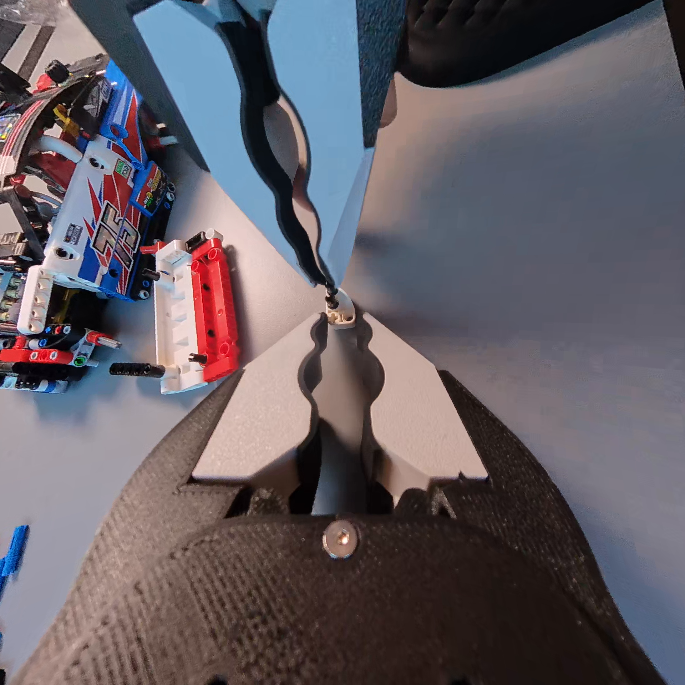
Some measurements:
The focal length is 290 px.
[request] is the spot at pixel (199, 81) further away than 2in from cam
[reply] Yes.
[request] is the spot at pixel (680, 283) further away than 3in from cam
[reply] Yes.
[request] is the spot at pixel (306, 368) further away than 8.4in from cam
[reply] No.
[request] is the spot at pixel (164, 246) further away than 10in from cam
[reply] No.
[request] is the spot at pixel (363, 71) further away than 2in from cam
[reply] Yes.
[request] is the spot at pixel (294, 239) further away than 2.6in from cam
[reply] Yes.
